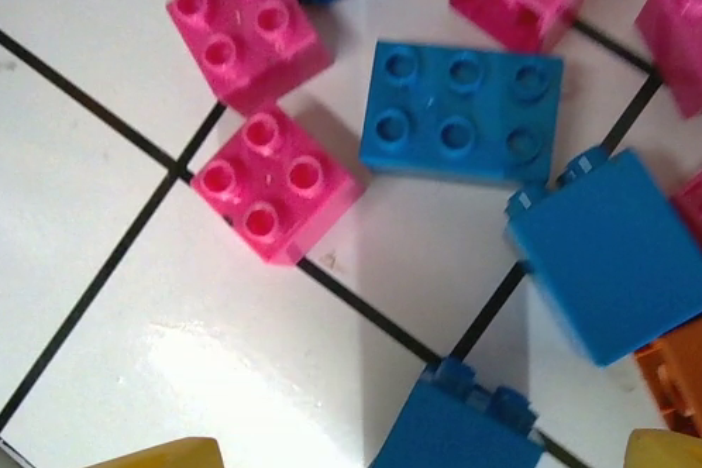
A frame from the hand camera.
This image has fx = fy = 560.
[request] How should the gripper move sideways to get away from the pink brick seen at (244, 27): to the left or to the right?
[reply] right
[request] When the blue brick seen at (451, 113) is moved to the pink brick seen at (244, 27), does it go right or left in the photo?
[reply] left
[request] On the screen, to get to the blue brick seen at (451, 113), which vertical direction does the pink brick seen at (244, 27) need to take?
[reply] down
